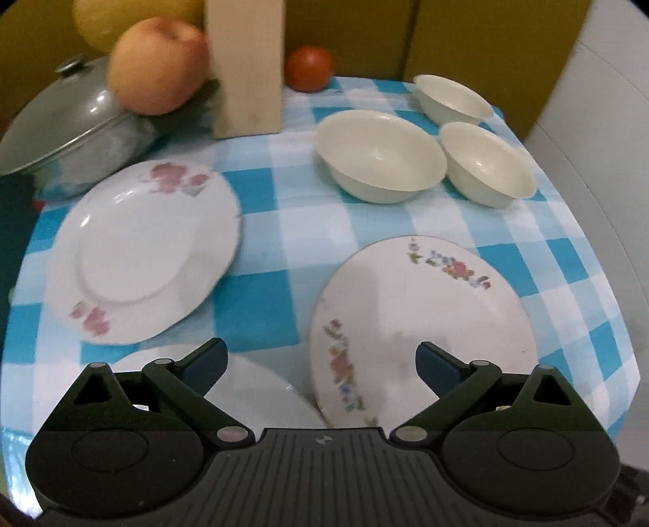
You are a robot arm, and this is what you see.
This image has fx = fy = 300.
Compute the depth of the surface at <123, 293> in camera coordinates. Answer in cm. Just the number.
18.2

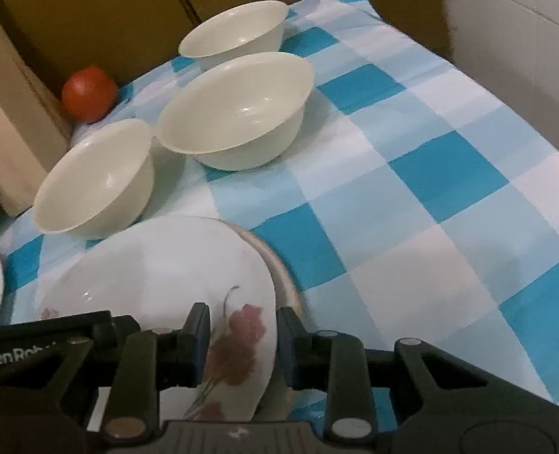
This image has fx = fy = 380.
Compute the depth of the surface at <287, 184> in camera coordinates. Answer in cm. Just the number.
24.3

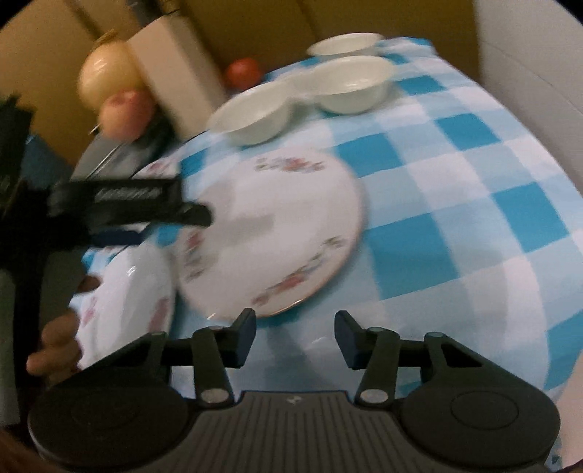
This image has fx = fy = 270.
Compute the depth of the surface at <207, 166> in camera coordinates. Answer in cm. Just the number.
32.9

